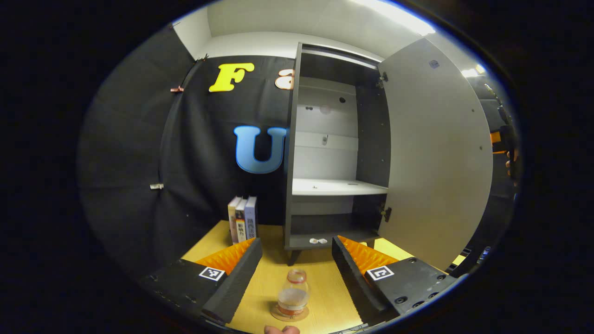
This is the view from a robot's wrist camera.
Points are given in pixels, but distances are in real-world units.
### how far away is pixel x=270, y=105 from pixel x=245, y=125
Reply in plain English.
Going straight from pixel x=245, y=125 to pixel x=270, y=105 covers 207 mm.

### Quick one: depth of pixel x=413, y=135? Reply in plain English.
Looking through the camera, pixel x=413, y=135 is about 332 mm away.

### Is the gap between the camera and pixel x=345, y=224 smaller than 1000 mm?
Yep

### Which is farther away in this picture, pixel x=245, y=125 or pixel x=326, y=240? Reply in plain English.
Depth comparison of pixel x=245, y=125 and pixel x=326, y=240: the farther is pixel x=245, y=125.

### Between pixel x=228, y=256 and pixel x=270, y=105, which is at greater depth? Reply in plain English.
Comparing how far pixel x=228, y=256 and pixel x=270, y=105 are from the camera, the farther is pixel x=270, y=105.

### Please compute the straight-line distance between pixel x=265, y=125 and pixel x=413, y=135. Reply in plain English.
A string stretched from pixel x=265, y=125 to pixel x=413, y=135 would measure 748 mm.

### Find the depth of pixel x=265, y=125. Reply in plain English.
Pixel x=265, y=125 is at a depth of 827 mm.

